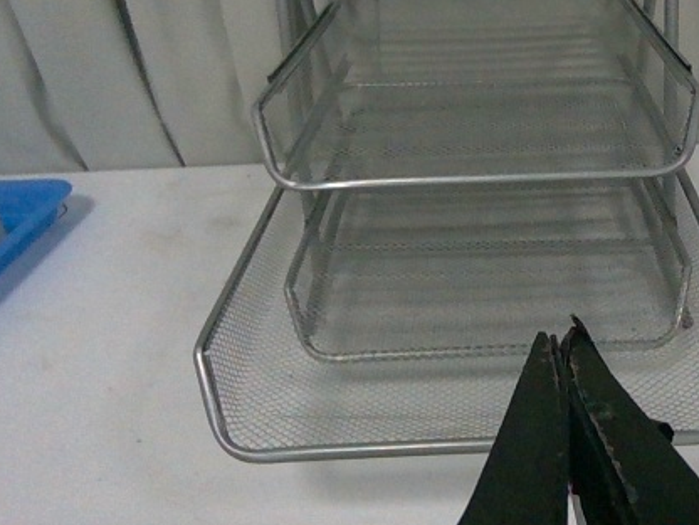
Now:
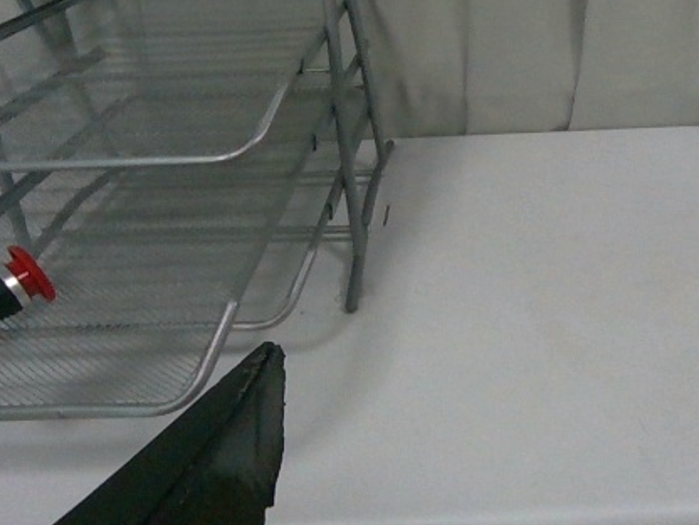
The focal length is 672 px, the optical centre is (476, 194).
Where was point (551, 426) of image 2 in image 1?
hidden
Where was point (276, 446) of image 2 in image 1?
on the gripper
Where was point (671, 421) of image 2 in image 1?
hidden
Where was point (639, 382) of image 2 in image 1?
hidden
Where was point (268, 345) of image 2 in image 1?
on the gripper
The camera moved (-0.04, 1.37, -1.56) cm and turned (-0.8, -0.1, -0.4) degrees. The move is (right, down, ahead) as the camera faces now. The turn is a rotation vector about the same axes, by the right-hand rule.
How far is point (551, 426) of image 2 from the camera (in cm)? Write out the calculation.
Same point in image 1: hidden, so can't triangulate
Depth ≈ 41.2 cm
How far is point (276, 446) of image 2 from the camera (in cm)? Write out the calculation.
Same point in image 1: it moves with the camera, so can't triangulate
Depth ≈ 9.6 cm
